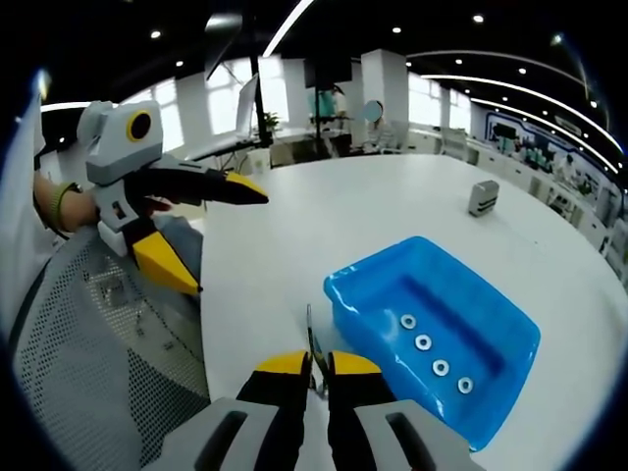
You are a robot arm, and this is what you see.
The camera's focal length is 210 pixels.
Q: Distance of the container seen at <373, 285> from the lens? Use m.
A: 0.188
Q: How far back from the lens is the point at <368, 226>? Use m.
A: 0.316
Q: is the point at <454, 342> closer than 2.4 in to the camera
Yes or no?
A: No
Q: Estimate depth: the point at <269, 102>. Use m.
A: 3.163
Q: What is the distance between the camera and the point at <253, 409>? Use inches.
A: 1.9
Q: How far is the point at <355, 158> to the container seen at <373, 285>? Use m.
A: 0.662
